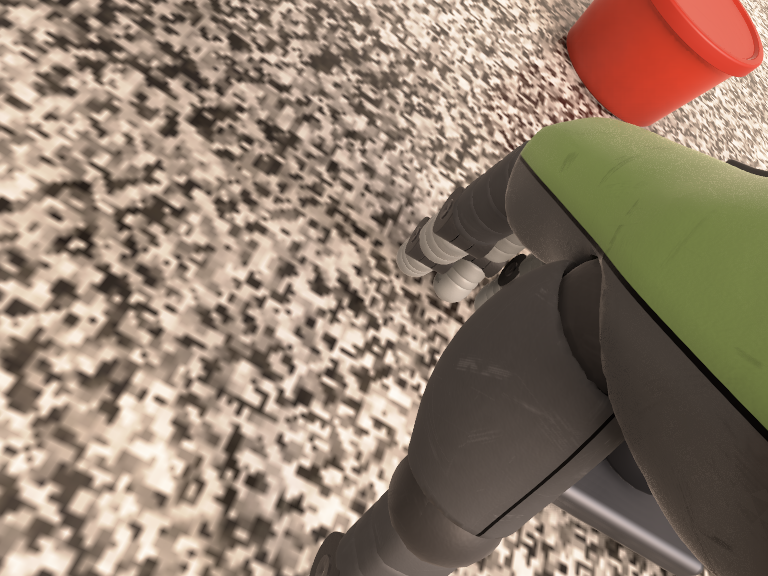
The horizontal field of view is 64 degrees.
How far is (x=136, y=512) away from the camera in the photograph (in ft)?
0.524

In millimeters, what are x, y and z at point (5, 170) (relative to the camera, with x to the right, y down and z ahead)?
(-111, -34, 180)

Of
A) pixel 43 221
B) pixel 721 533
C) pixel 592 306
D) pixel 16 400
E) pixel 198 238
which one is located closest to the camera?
pixel 721 533

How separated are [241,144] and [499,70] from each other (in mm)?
178

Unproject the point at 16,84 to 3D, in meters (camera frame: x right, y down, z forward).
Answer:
(-0.115, -0.064, 0.193)

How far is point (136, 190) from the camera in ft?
0.652

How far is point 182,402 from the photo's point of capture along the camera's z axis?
178 mm

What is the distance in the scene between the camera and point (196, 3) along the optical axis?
248 mm

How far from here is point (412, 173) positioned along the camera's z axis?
27.1cm

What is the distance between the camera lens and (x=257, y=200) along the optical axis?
222 mm

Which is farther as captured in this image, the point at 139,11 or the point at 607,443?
the point at 139,11

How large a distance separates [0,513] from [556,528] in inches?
7.03

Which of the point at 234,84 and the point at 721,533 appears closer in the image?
the point at 721,533

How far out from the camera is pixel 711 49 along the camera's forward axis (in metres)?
0.334

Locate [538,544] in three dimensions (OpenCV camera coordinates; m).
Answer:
(0.055, 0.092, 0.221)

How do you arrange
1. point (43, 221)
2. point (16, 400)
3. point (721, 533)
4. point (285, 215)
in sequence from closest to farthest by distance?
point (721, 533) → point (16, 400) → point (43, 221) → point (285, 215)

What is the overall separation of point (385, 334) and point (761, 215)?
16.5 cm

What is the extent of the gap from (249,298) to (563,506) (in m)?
0.136

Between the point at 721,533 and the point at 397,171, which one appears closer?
the point at 721,533

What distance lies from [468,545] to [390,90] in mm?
228

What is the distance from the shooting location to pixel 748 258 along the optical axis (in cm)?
6.5

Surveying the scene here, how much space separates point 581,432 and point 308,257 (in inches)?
5.86

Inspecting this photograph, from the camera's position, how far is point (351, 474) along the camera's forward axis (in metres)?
0.195
